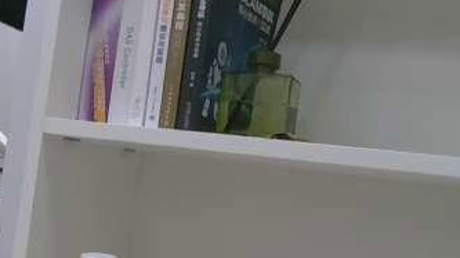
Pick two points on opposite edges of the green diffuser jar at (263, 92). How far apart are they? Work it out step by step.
True size ≈ 9.5 cm
Edge pixels: (222, 88), (299, 97)
Size in pixels = √((299 − 222)² + (97 − 88)²) = 78 px
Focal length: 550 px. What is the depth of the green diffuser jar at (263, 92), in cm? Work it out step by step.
Distance from the camera = focal length × true size / size in pixels = 550 × 9.5 / 78 = 67.0 cm
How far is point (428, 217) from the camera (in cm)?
71.1
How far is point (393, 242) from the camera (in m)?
0.722
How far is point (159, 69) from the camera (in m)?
0.631
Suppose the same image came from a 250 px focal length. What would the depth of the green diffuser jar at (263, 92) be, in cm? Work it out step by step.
Distance from the camera = focal length × true size / size in pixels = 250 × 9.5 / 78 = 30.4 cm
